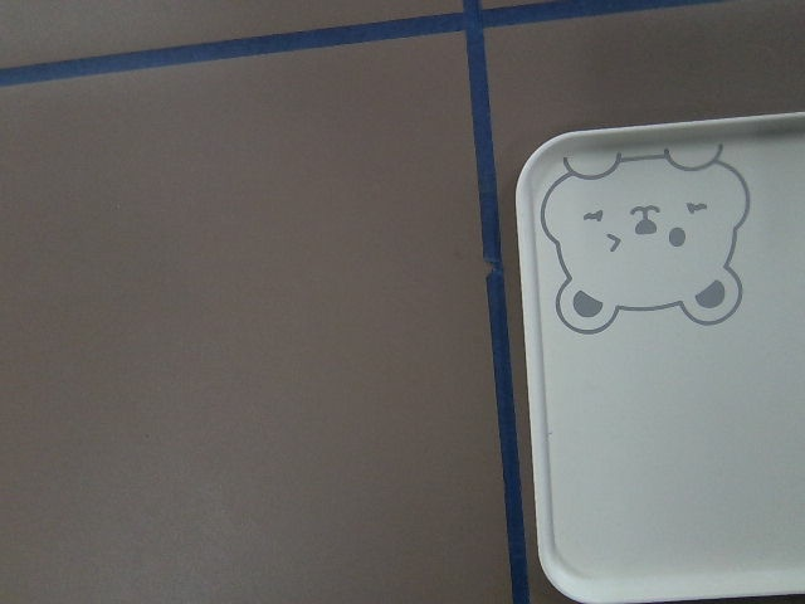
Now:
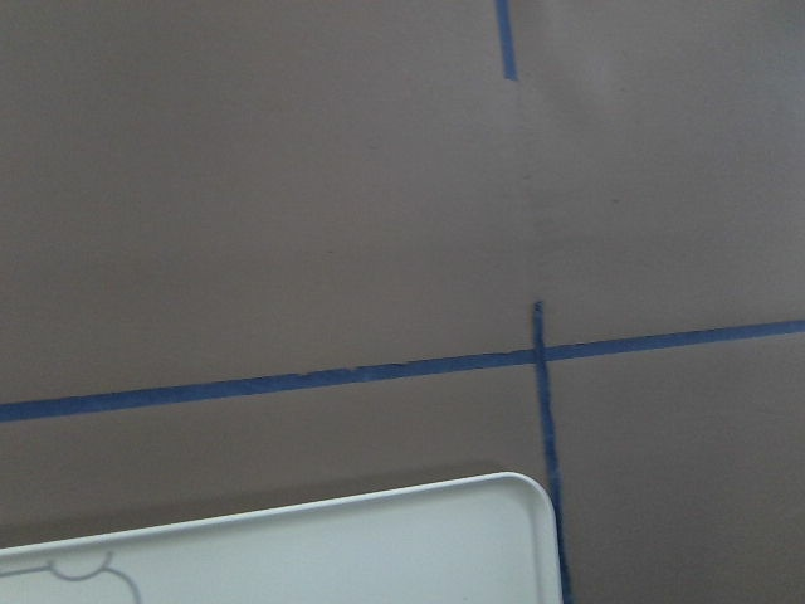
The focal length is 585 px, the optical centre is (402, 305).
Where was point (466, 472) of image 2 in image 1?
out of view
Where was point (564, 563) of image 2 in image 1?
out of view
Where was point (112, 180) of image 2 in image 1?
out of view
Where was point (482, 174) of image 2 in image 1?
out of view
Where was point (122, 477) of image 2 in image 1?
[581, 81]
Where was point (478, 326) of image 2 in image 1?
out of view
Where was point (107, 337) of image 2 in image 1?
out of view
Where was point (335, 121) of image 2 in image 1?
out of view
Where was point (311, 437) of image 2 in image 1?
[786, 37]
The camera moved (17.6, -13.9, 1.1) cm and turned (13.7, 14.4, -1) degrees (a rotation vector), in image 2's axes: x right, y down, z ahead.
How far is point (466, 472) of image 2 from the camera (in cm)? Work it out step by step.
In image 1: out of view, so can't triangulate
Estimated depth ≈ 37.8 cm
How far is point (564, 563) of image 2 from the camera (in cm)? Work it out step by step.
In image 1: out of view, so can't triangulate
Estimated depth ≈ 38.1 cm
